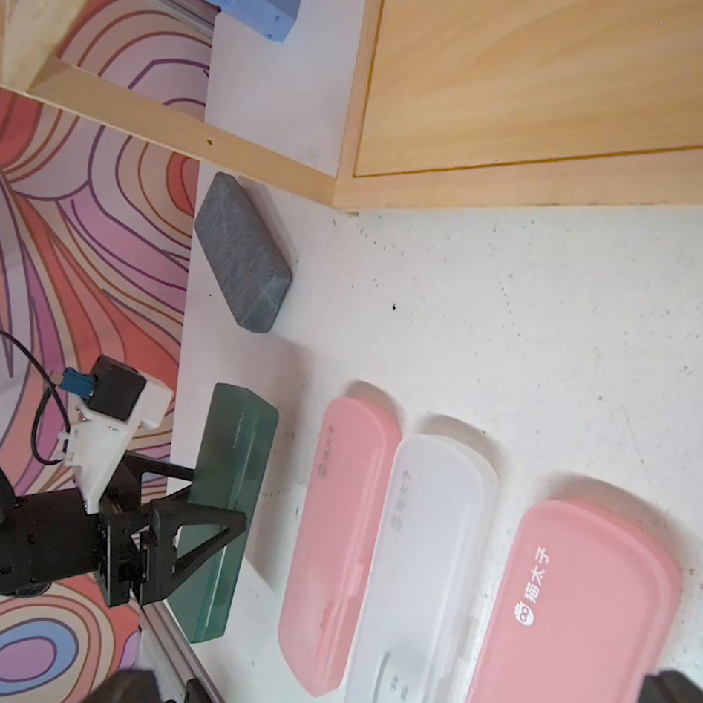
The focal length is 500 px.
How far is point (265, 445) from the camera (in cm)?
41.7
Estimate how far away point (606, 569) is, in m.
0.220
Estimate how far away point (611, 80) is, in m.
0.218
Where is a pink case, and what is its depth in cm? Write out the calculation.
Pixel: (358, 440)
Endpoints: (302, 683), (367, 403)
Size in the image = sqrt((367 - 302)^2 + (683 - 403)^2) = 287 px
Actual size ≈ 22.1 cm
Distance from the camera = focal length * actual size / size in the image = 500 * 22.1 / 287 = 38.5 cm
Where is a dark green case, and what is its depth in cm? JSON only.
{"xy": [240, 430], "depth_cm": 40.9}
